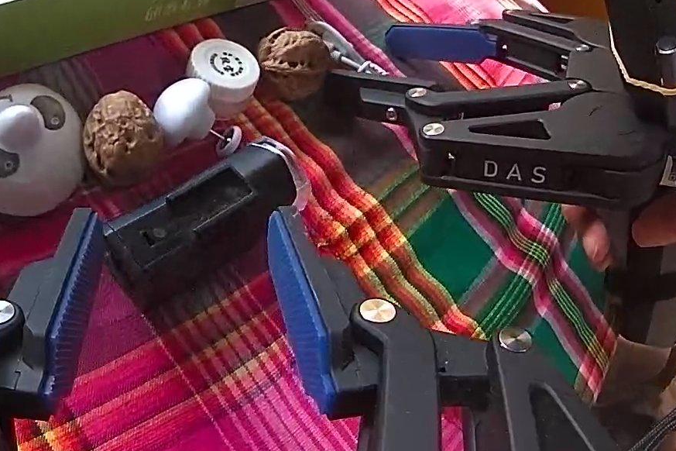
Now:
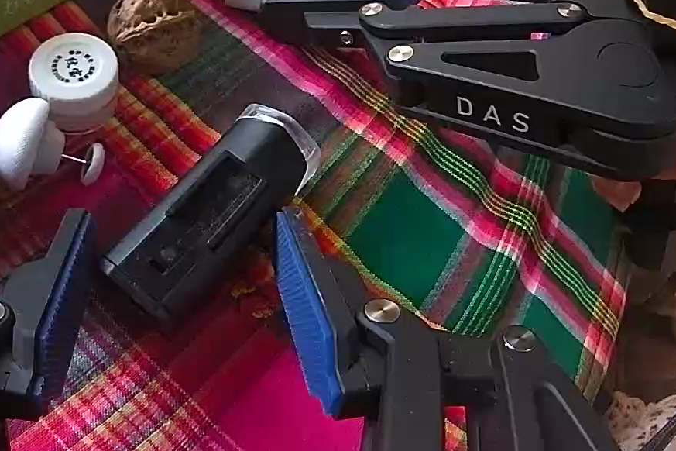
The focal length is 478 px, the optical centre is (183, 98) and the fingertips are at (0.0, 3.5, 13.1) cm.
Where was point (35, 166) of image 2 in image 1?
[193, 130]
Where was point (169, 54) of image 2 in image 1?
[296, 91]
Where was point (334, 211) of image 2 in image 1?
[399, 216]
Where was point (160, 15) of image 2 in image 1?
[302, 63]
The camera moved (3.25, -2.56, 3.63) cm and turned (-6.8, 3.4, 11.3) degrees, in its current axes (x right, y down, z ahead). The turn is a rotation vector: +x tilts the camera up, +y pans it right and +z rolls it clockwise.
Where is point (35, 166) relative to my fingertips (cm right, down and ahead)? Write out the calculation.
Same point in image 1: (193, 130)
Lens distortion: small
With the camera's turn undone = (193, 130) rotated by (6.8, -3.4, -11.3) degrees = (165, 74)
Parallax in x = 165 − 35 = 130 px
Pixels from centre = 165 − 183 = -18 px
Depth = (focal length × move right − pixels from centre × move ahead) / parallax = (478 × 3.25 − (-18) × 3.63) / 130 = (1553.5 − (-65.34)) / 130 = 1618.84 / 130 = 12.5 cm
Right of the camera = (x − centre x) × depth / focal length = (35 − 183) × 12.5 / 478 = -3.9 cm
Down from the camera = (y − centre y) × depth / focal length = (166 − 98) × 12.5 / 478 = 1.8 cm
From the fingertips = (right, down, depth) − fingertips = (-3.9, 1.8, 12.5) − (0.0, 3.5, 13.1) = (-3.9, -1.7, -0.6) cm
Would closing now pinch that exact spot? maybe
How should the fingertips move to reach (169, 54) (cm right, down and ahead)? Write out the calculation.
Same point in image 1: (296, 91)
Lens distortion: small
With the camera's turn undone = (296, 91) rotated by (6.8, -3.4, -11.3) degrees = (259, 15)
Parallax in x = 259 − 169 = 90 px
Pixels from centre = 259 − 183 = 76 px
Depth = (focal length × move right − pixels from centre × move ahead) / parallax = (478 × 3.25 − 76 × 3.63) / 90 = (1553.5 − 275.88) / 90 = 1277.62 / 90 = 14.2 cm
Right of the camera = (x − centre x) × depth / focal length = (169 − 183) × 14.2 / 478 = -0.4 cm
Down from the camera = (y − centre y) × depth / focal length = (54 − 98) × 14.2 / 478 = -1.3 cm
From the fingertips = (right, down, depth) − fingertips = (-0.4, -1.3, 14.2) − (0.0, 3.5, 13.1) = (-0.4, -4.8, 1.1) cm
Would closing now pinch that exact spot? no
